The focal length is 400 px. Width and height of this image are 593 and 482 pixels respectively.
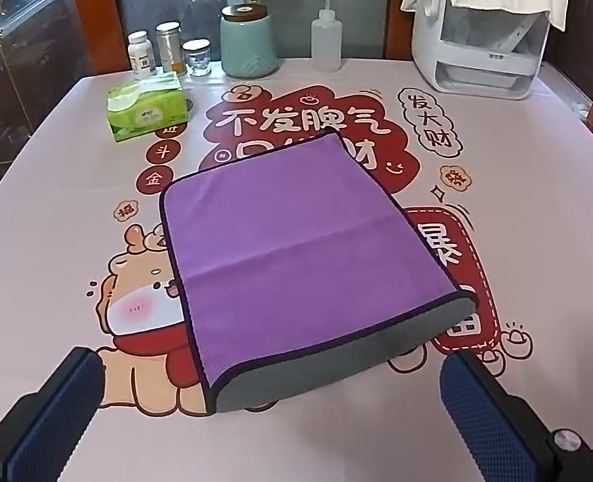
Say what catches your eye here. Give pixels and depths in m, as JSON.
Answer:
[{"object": "white appliance", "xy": [481, 23], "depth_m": 0.630}, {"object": "green tissue pack", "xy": [146, 111], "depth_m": 0.605}, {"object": "purple towel", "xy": [290, 252], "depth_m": 0.466}, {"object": "teal canister", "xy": [248, 39], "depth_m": 0.696}, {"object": "printed table cover", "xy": [8, 292], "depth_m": 0.422}, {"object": "squeeze bottle", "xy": [327, 36], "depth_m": 0.723}]

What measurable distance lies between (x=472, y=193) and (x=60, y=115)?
0.777 metres

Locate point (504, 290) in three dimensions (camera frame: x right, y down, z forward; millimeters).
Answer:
(248, 59, 435)

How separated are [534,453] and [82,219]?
0.565 m

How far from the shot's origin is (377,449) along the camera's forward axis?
325mm

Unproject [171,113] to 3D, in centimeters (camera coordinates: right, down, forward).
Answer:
(-20.6, -21.2, 62.8)

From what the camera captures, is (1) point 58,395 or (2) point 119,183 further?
(2) point 119,183

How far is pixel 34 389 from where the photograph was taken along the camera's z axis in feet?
1.130

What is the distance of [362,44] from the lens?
850mm

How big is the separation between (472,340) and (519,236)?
186 mm

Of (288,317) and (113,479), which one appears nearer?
(113,479)

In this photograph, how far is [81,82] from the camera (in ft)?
2.616

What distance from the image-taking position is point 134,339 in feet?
1.288

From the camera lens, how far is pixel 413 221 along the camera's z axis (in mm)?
505

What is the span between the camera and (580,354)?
14.76 inches

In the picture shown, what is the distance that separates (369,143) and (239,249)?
283 millimetres

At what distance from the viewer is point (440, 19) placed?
61.1 centimetres

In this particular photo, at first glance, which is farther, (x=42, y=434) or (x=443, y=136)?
(x=443, y=136)
